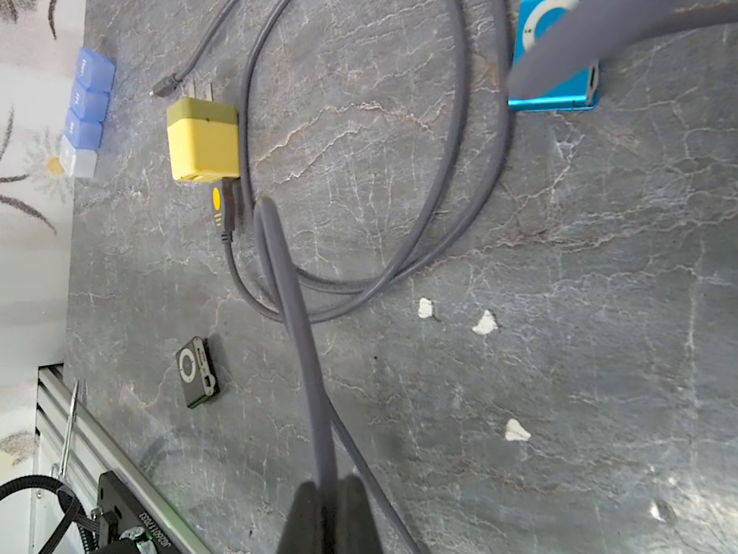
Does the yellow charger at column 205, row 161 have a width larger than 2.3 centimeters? yes
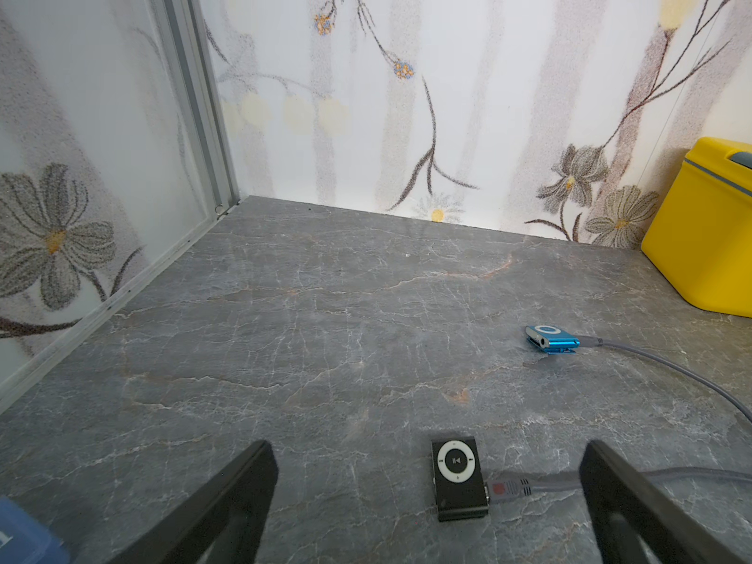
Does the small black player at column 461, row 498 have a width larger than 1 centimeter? yes
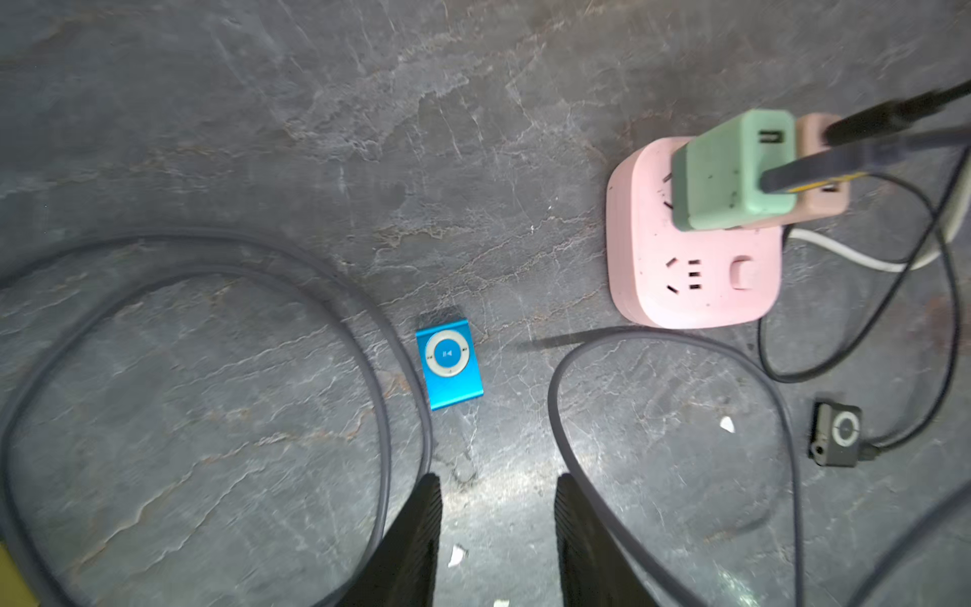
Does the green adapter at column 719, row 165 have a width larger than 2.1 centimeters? yes
